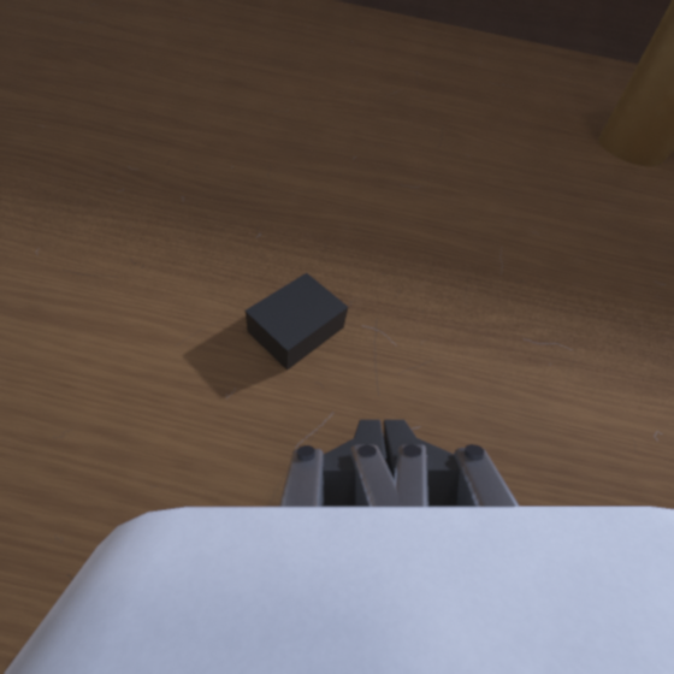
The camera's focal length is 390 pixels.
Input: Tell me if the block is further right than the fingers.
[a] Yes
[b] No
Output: b
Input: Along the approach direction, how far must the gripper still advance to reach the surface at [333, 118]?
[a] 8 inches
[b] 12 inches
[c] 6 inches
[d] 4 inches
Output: a
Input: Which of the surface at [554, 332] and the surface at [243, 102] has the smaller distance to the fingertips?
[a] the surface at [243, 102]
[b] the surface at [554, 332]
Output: b
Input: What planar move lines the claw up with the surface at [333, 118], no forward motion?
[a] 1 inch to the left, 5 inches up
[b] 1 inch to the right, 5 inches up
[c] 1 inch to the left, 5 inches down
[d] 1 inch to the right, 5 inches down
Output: a
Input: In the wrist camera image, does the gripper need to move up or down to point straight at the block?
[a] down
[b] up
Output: b
